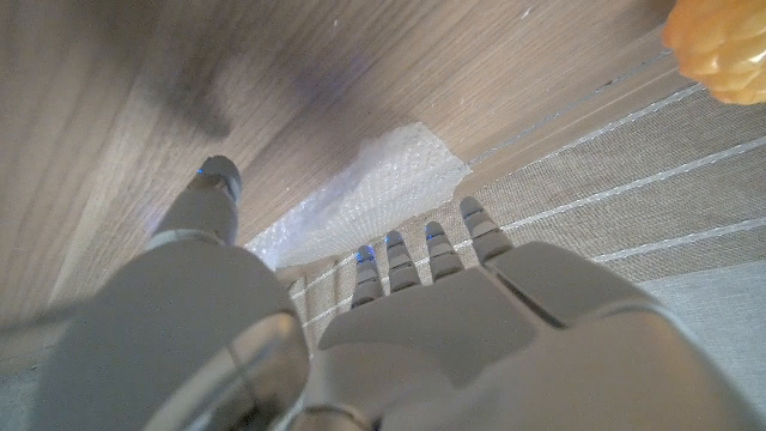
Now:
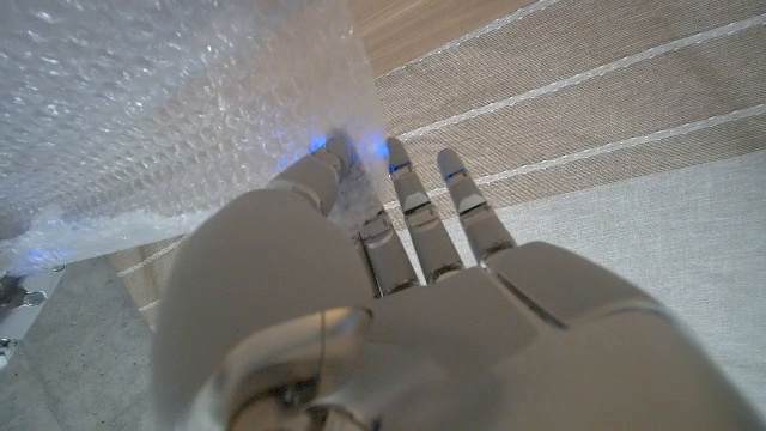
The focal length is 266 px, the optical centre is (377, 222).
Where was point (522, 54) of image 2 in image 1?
[620, 154]
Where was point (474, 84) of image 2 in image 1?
[576, 180]
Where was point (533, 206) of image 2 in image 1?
[663, 283]
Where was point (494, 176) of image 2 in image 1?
[611, 255]
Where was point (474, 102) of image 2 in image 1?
[580, 193]
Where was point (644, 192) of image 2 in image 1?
out of view
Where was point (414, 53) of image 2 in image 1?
[519, 165]
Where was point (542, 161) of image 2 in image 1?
[664, 240]
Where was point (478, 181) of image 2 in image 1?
[594, 259]
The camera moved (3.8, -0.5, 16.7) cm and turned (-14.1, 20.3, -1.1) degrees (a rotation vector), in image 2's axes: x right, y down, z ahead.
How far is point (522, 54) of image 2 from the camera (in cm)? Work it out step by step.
Match in image 1: (620, 154)
Lens distortion: small, but non-square pixels can throw off triangulation
Depth by eye ≈ 41.5 cm
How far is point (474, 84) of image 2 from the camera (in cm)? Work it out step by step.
Match in image 1: (576, 180)
Lens distortion: small, but non-square pixels can throw off triangulation
Depth by eye ≈ 44.3 cm
